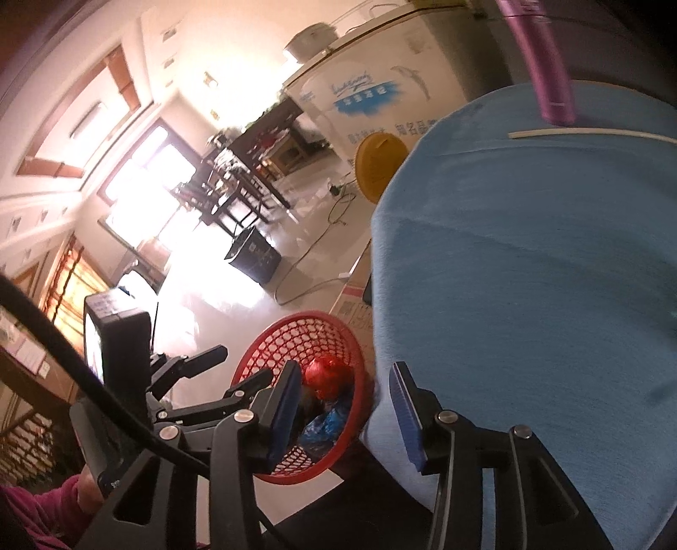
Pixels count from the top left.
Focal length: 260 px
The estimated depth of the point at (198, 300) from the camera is 225.2 centimeters.
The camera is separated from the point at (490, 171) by 22.9 centimeters.
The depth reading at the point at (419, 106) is 80.3 centimeters.
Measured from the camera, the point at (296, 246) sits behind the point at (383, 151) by 75.6 centimeters.
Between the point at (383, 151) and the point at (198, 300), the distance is 215.2 centimeters.
